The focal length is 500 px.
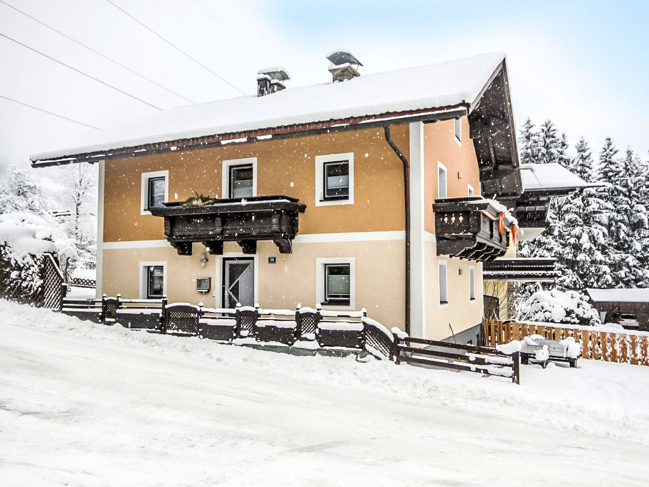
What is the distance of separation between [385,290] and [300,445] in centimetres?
750

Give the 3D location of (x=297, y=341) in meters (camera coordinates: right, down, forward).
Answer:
(-0.65, 2.37, 12.06)

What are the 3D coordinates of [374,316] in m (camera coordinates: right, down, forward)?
(1.29, 1.85, 12.72)

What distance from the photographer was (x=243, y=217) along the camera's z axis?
13.4 meters

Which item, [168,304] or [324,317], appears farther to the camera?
[168,304]

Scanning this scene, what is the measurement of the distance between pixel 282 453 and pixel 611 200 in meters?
42.3

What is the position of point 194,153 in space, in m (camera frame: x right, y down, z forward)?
(-3.97, -2.77, 15.26)

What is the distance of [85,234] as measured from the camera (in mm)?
35938

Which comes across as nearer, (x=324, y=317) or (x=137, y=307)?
(x=324, y=317)

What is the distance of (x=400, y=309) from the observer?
12.5m

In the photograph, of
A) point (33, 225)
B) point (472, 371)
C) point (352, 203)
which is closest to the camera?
point (472, 371)

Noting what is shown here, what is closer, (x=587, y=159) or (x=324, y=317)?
(x=324, y=317)

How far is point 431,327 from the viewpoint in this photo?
42.6ft

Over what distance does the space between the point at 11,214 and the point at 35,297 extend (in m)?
2.74

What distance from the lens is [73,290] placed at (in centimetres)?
2498

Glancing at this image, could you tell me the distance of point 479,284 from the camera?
784 inches

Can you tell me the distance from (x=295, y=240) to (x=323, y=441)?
27.6ft

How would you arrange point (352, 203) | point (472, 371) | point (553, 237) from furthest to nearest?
point (553, 237) → point (352, 203) → point (472, 371)

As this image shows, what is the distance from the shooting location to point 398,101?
11492 millimetres

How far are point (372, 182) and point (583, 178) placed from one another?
111 feet

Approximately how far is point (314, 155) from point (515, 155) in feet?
29.2

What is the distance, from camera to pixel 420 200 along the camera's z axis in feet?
40.5

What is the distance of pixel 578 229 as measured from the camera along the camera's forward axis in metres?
36.6
